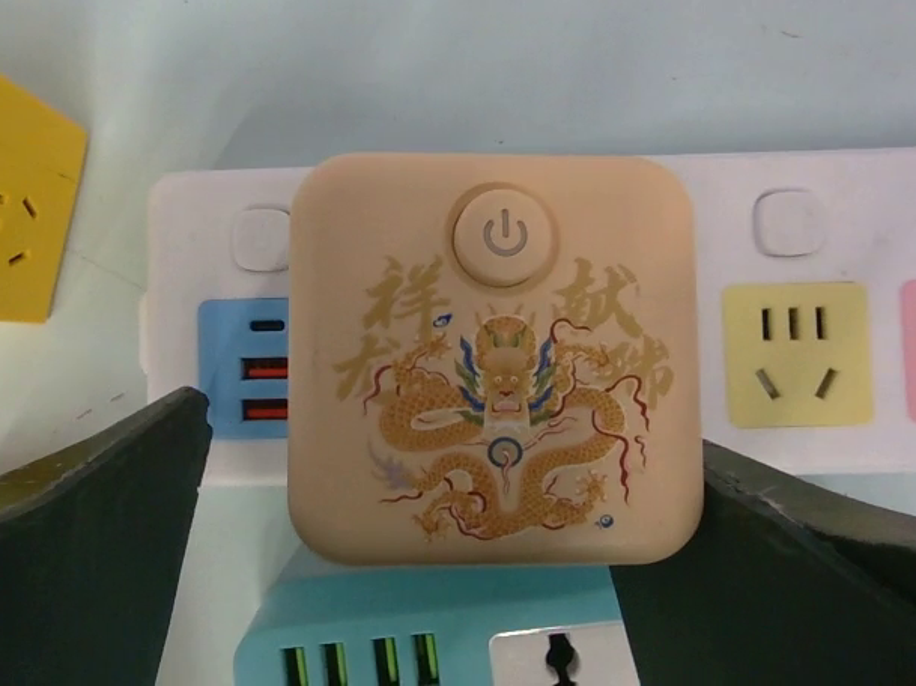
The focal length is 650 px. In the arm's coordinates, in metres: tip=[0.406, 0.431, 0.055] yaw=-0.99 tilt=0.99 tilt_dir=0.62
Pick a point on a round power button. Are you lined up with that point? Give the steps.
Round power button: pixel (506, 226)
Spot straight below the gripper: (391, 401)
Error right in the image ≈ 0.020 m
Error up in the image ≈ 0.024 m
Image right, in the arm's axes = (cos(yaw), sin(yaw)) = (cos(-0.99), sin(-0.99)) = (0.549, -0.836)
Image up, in the arm's axes = (-sin(yaw), cos(yaw)) = (0.836, 0.549)
Move = error right × image right + error up × image up = 0.020 × (0.549, -0.836) + 0.024 × (0.836, 0.549) = (0.031, -0.004) m
Goal = tip + move = (0.406, 0.431) + (0.031, -0.004) = (0.437, 0.427) m
Distance to move = √(0.031² + (-0.004)²) = 0.031 m
Lined up (within 0.02 m)? 0.031 ≥ 0.02, so no
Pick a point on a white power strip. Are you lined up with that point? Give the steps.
White power strip: pixel (877, 218)
Spot straight below the gripper: (391, 401)
Error right in the image ≈ 0.117 m
Error up in the image ≈ 0.043 m
Image right, in the arm's axes = (cos(yaw), sin(yaw)) = (cos(-0.99), sin(-0.99)) = (0.549, -0.836)
Image up, in the arm's axes = (-sin(yaw), cos(yaw)) = (0.836, 0.549)
Move = error right × image right + error up × image up = 0.117 × (0.549, -0.836) + 0.043 × (0.836, 0.549) = (0.100, -0.074) m
Goal = tip + move = (0.406, 0.431) + (0.100, -0.074) = (0.506, 0.357) m
Distance to move = √(0.100² + (-0.074)²) = 0.124 m
Lined up (within 0.02 m)? 0.124 ≥ 0.02, so no
